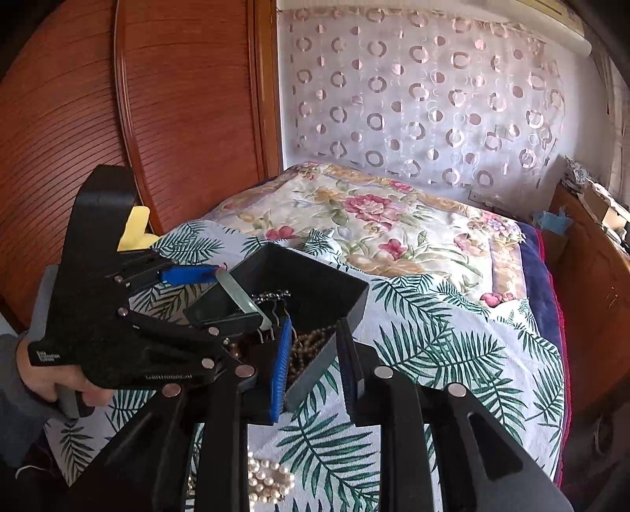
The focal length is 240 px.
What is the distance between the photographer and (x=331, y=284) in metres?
0.24

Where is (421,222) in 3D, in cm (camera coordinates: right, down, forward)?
(46.2, -18.6, 95.6)

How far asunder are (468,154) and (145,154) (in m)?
2.00

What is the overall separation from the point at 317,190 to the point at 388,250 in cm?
52.1

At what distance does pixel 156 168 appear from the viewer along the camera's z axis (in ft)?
2.41

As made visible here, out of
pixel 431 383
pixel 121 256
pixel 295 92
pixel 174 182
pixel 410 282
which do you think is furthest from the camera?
pixel 295 92

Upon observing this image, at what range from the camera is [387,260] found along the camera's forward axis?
75.2 centimetres

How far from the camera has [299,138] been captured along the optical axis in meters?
2.05

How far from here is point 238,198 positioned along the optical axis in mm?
1013

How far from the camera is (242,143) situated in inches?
43.29

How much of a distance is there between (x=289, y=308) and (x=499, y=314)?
24.75 inches

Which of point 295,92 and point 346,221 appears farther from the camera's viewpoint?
point 295,92

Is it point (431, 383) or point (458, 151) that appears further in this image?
point (458, 151)

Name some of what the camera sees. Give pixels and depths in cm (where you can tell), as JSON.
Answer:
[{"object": "white pearl necklace", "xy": [268, 483]}, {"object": "box", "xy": [347, 299], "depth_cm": 23.6}, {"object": "bangle", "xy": [244, 301]}, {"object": "tan beads", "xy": [311, 347], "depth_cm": 21.3}]

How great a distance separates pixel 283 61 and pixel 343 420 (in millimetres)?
2430

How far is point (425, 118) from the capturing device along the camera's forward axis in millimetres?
1437

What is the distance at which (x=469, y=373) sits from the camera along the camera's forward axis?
7.66 inches

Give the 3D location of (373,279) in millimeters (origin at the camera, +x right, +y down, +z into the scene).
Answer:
(77, 18, 304)
